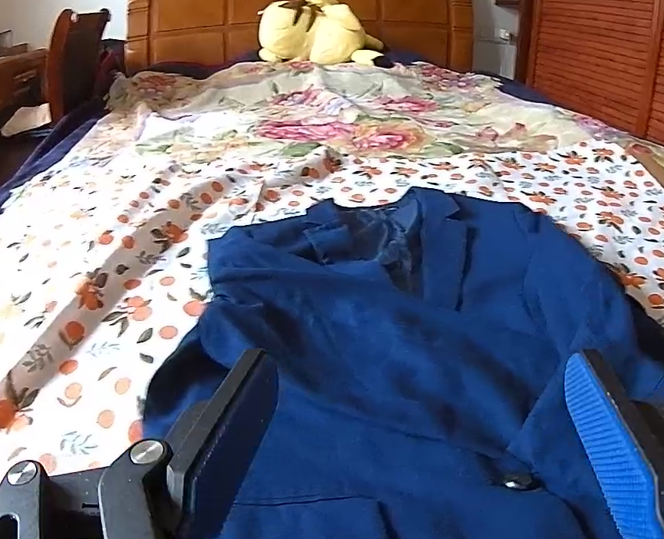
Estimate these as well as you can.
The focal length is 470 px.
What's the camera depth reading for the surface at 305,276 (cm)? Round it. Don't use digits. forty-five centimetres
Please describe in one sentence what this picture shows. A blue blazer lies on a bed with patterned covers, with the jaws of a gripper in the foreground and a yellow plush toy by the wooden headboard.
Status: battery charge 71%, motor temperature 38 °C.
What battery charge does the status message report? 71%
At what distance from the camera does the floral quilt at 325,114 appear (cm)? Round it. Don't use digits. one hundred twenty-one centimetres
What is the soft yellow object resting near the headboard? It is a plush toy.
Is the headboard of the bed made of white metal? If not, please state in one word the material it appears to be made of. Wood
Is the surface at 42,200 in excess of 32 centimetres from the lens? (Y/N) Y
